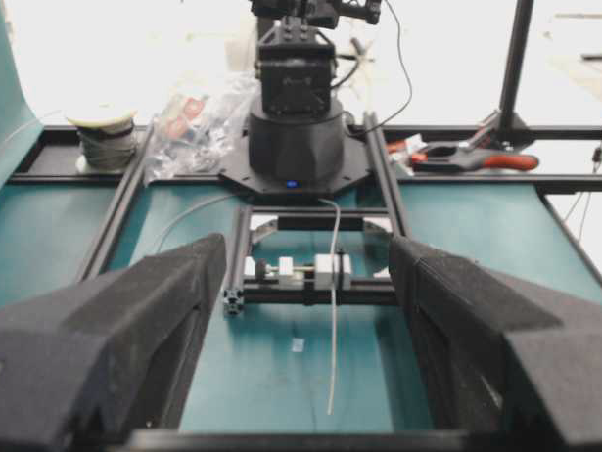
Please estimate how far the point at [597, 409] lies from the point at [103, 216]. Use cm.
72.3 cm

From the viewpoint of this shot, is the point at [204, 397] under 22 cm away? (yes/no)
no

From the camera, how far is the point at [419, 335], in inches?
5.6 in

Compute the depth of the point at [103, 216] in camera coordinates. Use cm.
75.3 cm

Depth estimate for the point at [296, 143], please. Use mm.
763 mm

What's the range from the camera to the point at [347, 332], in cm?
57.3 cm

